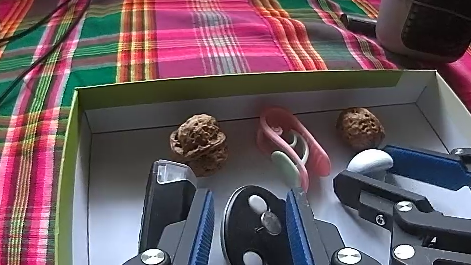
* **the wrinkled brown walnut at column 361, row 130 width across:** 2.9 centimeters
